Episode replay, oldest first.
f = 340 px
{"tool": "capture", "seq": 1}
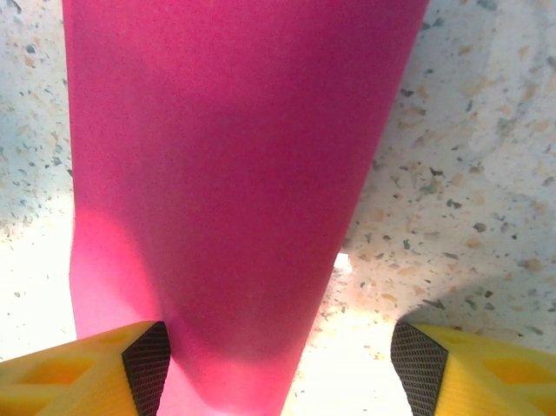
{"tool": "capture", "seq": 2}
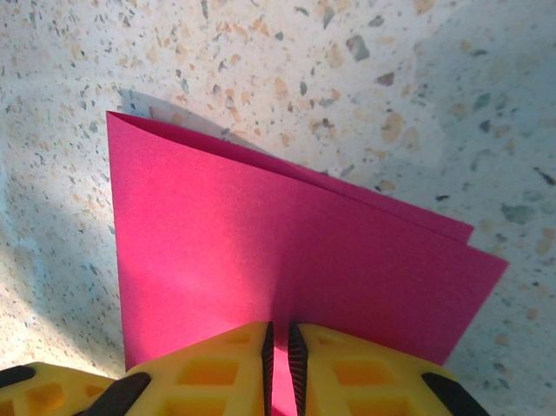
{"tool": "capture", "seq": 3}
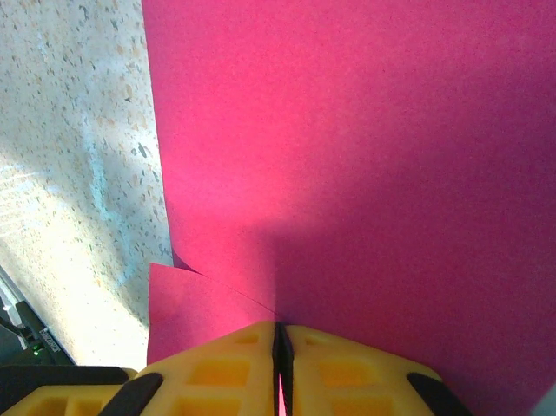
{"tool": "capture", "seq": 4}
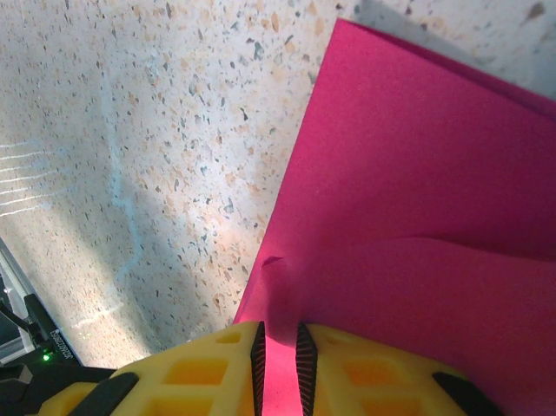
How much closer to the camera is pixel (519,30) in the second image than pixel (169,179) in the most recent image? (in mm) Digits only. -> 67
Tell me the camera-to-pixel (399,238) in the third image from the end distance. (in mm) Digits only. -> 68
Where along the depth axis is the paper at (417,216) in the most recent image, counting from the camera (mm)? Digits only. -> 61
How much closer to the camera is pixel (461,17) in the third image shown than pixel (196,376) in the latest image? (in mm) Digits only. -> 24
